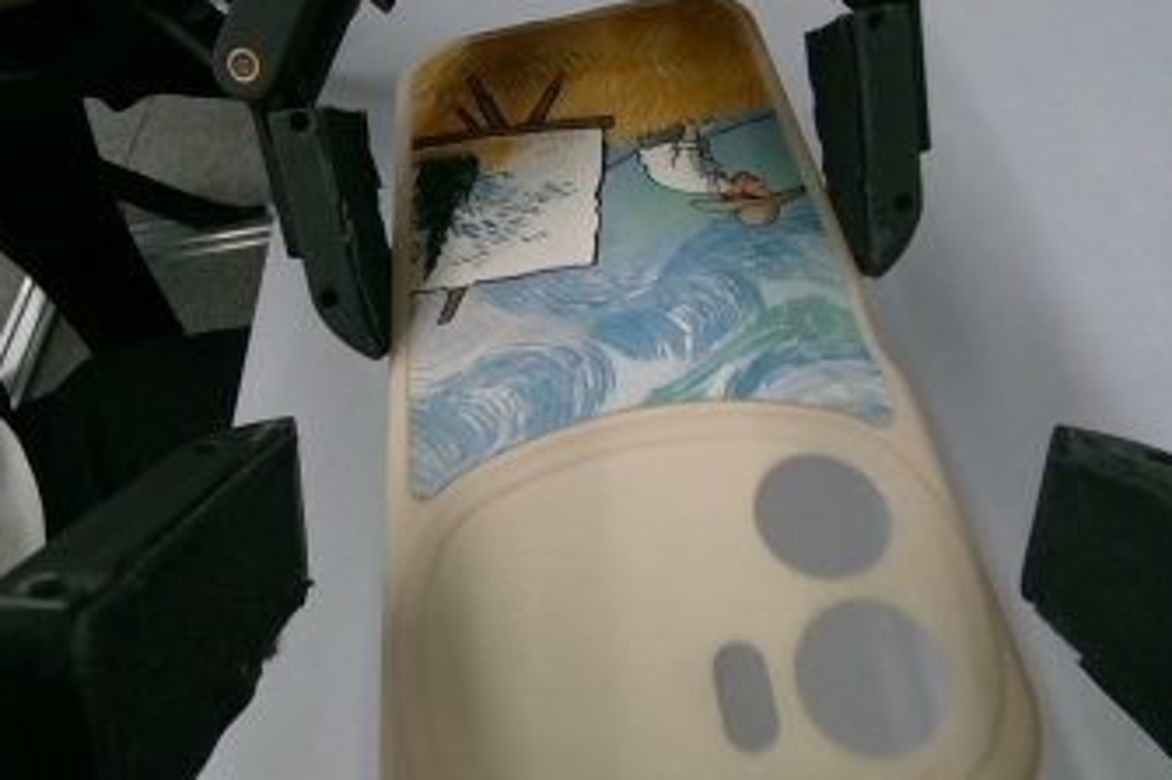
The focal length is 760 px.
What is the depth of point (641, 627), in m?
0.100
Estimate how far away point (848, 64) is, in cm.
12.3
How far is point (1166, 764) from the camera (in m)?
0.167
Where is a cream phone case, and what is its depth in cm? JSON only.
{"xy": [697, 624], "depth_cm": 10.0}
